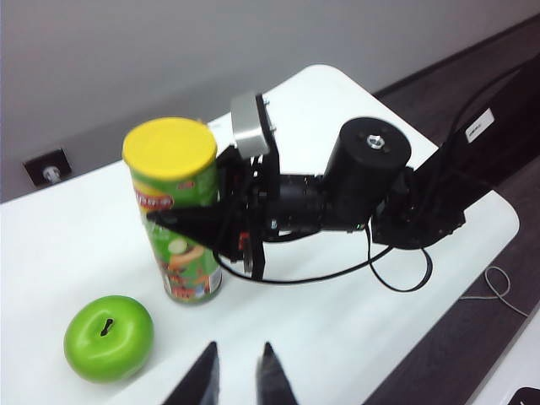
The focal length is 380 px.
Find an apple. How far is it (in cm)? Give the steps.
Location: (110, 337)
Opposite edges: (108, 296), (108, 381)
Size in pixels = 381 - 296 = 85 px
Physical size ~ 7.7 cm
Distance = focal length * physical size / size in pixels = 380 * 7.7 / 85 = 34.4 cm
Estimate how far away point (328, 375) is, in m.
0.42
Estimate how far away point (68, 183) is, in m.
0.53
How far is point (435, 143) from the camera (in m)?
1.69
